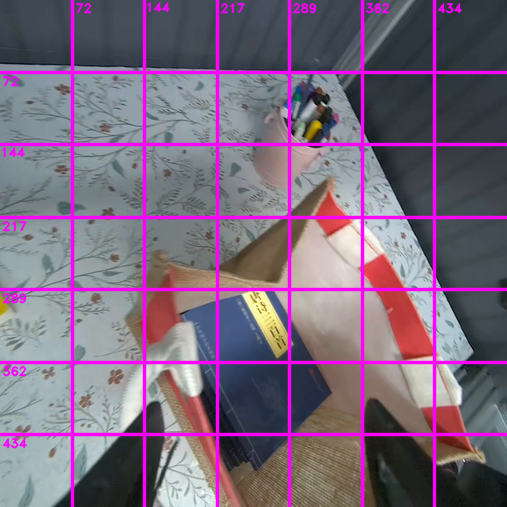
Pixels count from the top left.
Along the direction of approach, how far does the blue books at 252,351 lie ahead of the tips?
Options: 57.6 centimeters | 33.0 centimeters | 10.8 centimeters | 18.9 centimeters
18.9 centimeters
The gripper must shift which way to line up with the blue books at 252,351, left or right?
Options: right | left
left
